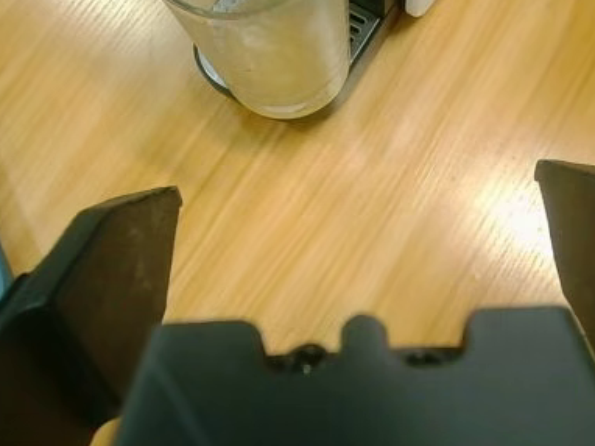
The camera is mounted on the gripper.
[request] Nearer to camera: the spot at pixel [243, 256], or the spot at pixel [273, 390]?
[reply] spot at pixel [273, 390]
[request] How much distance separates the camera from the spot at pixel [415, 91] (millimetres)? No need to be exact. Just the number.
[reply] 252
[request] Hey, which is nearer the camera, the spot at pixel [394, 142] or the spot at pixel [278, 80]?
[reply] spot at pixel [278, 80]
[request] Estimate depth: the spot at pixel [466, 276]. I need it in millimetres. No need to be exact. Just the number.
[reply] 226
